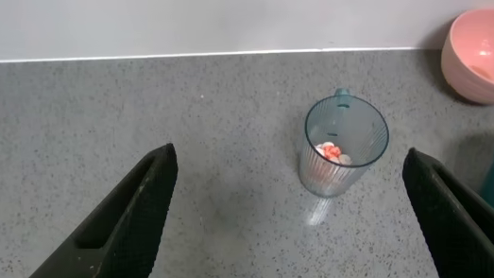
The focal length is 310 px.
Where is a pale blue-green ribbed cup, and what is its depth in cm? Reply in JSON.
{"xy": [345, 122], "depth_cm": 35.7}
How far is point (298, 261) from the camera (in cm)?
35.4
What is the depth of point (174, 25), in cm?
43.6
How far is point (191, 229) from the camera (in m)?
0.368
